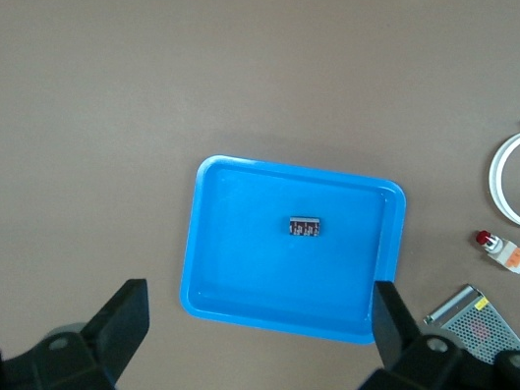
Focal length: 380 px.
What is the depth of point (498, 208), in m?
0.625
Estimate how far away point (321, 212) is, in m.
0.630
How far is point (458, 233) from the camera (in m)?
0.628
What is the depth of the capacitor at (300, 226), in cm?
60.8
